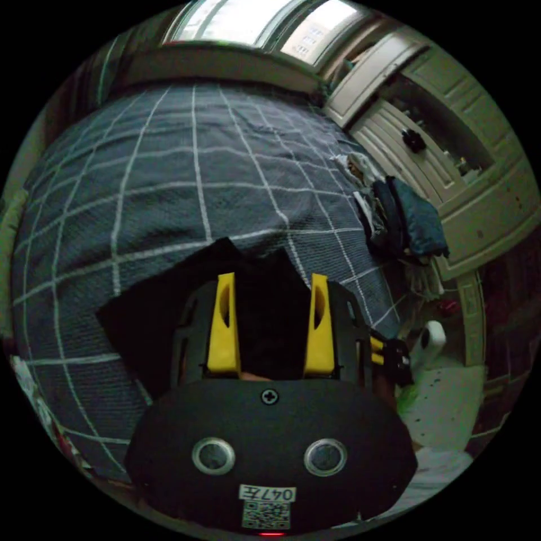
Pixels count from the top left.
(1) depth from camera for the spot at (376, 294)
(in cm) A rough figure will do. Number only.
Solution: 56
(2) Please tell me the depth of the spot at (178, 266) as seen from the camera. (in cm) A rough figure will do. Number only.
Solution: 29
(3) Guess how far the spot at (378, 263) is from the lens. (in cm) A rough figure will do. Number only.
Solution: 63
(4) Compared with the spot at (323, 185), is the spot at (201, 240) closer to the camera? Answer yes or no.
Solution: yes
